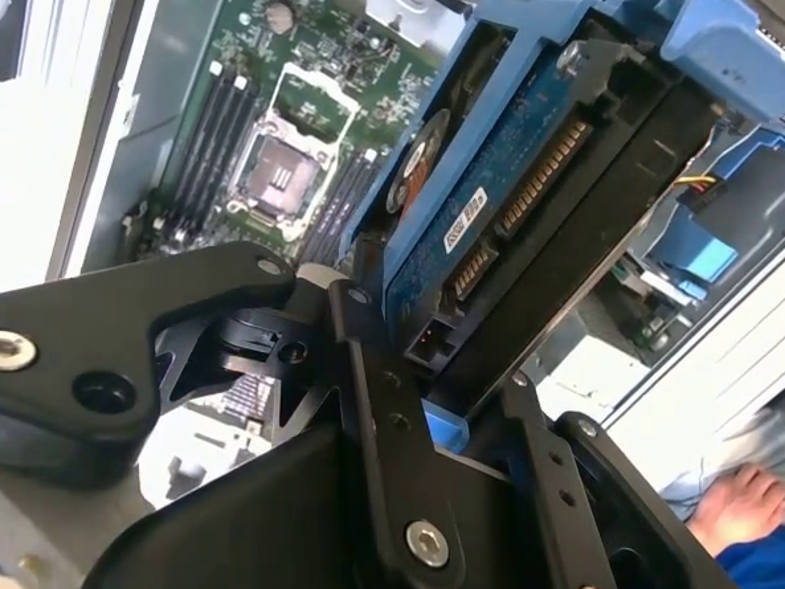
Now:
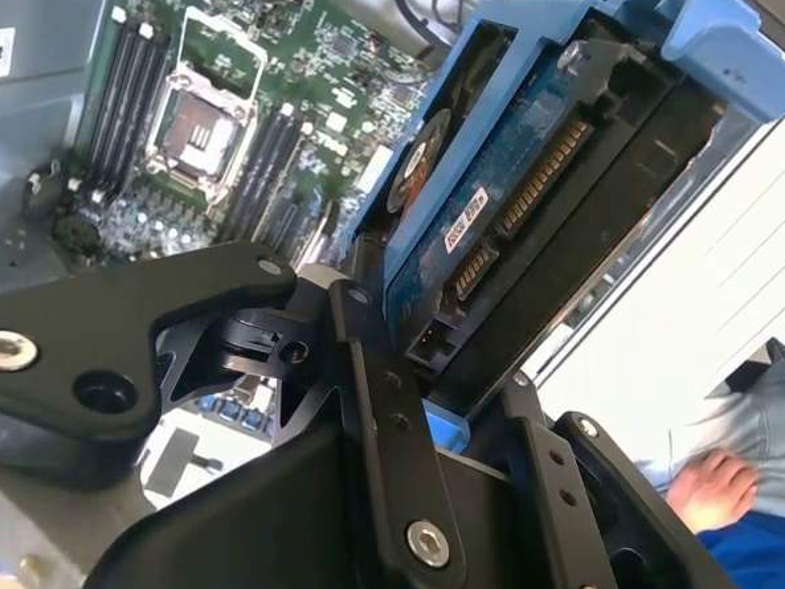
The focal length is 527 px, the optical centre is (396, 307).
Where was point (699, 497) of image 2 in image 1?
[731, 510]
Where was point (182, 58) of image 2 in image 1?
[272, 107]
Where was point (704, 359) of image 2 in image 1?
[749, 384]
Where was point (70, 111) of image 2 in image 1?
[159, 154]
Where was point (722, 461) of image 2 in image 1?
[754, 476]
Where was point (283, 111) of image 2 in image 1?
[366, 156]
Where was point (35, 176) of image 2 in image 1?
[127, 219]
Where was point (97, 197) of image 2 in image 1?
[180, 236]
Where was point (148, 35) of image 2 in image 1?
[242, 86]
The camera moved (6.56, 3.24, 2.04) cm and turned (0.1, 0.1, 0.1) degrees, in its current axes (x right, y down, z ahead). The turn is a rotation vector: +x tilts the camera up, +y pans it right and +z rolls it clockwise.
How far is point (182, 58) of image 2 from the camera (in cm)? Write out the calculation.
Same point in image 1: (272, 107)
Lens distortion: small
Without the rotation = (272, 107) rotated by (-0.1, -0.1, -0.1) degrees = (271, 108)
Parallax in x = 271 - 182 = 89 px
Pixels from centre = 271 - 396 = -125 px
Depth = (focal length * move right - pixels from centre * move ahead) / parallax = (527 * 6.56 - (-125) * 2.04) / 89 = (3457.12 - (-255)) / 89 = 3712.12 / 89 = 41.7 cm
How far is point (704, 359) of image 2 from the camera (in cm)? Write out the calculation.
Same point in image 1: (749, 384)
Lens distortion: small
Without the rotation = (749, 384) rotated by (-0.1, -0.1, -0.1) degrees = (748, 384)
Parallax in x = 748 - 704 = 44 px
Pixels from centre = 748 - 396 = 352 px
Depth = (focal length * move right - pixels from centre * move ahead) / parallax = (527 * 6.56 - 352 * 2.04) / 44 = (3457.12 - 718.08) / 44 = 2739.04 / 44 = 62.3 cm
